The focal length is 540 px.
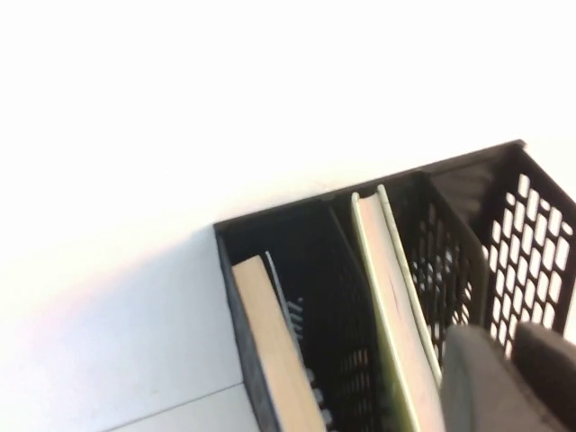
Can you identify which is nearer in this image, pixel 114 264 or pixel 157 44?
pixel 157 44

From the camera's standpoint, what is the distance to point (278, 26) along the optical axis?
348mm

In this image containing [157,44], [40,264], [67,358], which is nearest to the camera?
[157,44]

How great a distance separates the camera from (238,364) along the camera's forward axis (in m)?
0.619

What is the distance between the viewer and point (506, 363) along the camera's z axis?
0.092 metres

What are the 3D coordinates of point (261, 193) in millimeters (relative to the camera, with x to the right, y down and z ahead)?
(-19, -24, 437)

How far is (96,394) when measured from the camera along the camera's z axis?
0.573 meters

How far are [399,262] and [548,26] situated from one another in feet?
0.700

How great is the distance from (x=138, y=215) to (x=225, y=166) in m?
0.076

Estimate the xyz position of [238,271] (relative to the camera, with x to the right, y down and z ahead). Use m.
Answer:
(-0.033, 0.035, 0.393)

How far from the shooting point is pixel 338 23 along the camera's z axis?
0.360 m

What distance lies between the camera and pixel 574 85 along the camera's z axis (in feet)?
1.544

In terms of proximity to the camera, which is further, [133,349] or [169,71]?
[133,349]

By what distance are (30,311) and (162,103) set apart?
0.711 ft

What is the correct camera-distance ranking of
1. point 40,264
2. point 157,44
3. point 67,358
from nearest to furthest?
point 157,44 < point 40,264 < point 67,358

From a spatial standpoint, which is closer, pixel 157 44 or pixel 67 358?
pixel 157 44

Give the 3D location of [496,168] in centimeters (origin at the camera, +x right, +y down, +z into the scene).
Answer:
(18.9, -4.9, 49.0)

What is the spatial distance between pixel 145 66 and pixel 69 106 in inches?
2.10

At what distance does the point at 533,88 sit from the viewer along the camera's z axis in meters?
0.456

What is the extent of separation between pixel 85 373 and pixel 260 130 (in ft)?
1.022

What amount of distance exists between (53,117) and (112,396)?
353 mm

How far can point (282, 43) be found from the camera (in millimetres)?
356

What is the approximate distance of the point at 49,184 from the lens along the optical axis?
370 millimetres
